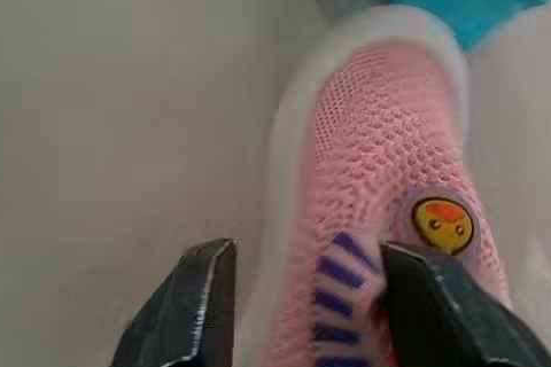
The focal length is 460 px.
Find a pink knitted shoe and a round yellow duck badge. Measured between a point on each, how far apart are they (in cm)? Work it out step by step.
Pink knitted shoe: pixel (366, 169), depth ≈ 11.6 cm
Round yellow duck badge: pixel (443, 223), depth ≈ 11.4 cm
Offset in the image plane ≈ 2.4 cm
Depth offset = 11.6 − 11.4 = 0.2 cm
Straight-line distance = √(offset in the image plane² + depth offset²) = √(2.4² + 0.2²) = 2.4 cm
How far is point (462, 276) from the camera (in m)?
0.08
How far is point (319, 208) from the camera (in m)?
0.11
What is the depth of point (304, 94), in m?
0.14
